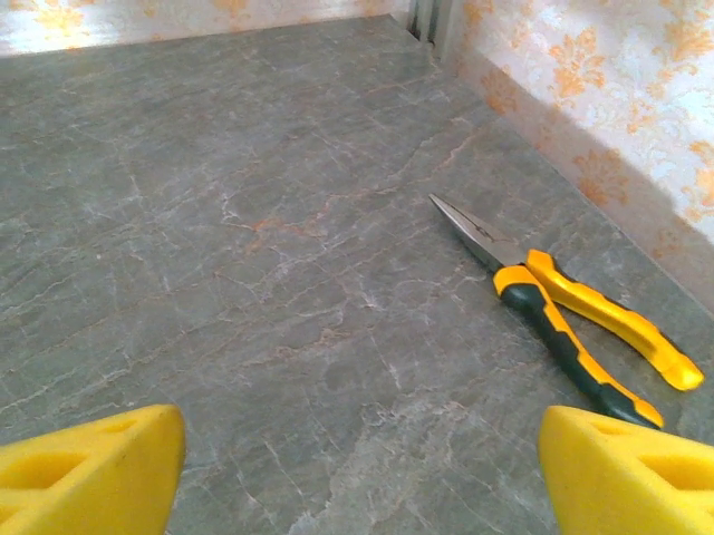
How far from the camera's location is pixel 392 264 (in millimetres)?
244

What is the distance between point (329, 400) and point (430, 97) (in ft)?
0.889

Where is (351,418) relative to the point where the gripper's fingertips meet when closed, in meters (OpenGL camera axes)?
(-0.005, -0.032, -0.094)

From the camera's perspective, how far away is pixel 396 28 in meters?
0.448

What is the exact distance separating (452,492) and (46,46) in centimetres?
46.3

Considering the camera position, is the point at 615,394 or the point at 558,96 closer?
the point at 615,394

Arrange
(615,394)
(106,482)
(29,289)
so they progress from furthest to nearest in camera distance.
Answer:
1. (29,289)
2. (615,394)
3. (106,482)

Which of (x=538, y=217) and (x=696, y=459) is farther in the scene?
(x=538, y=217)

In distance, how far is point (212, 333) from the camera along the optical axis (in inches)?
8.26

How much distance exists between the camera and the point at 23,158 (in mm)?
283

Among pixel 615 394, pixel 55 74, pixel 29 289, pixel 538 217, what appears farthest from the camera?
pixel 55 74

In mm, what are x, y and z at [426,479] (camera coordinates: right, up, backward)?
(26, -87, -174)

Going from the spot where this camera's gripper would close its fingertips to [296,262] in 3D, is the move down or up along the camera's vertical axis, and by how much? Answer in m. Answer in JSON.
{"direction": "up", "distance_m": 0.036}

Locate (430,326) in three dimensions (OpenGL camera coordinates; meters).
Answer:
(0.035, -0.031, -0.220)

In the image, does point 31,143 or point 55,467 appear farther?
point 31,143

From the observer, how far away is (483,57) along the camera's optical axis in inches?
17.34

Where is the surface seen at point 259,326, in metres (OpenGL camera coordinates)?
(-0.050, -0.031, -0.214)

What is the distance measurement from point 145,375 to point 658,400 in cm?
23.4

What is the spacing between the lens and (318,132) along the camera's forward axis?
1.051 ft

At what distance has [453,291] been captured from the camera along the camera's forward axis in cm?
23.5

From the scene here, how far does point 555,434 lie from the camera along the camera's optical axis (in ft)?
0.287

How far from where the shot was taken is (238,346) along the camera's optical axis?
20.6cm

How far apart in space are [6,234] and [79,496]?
245 millimetres

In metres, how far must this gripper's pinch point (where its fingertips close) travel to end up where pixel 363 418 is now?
0.100

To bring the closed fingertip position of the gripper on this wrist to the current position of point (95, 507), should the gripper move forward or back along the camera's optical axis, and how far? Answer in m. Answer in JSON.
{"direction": "back", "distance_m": 0.029}

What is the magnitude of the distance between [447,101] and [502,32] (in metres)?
0.117

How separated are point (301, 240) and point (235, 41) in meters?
0.261
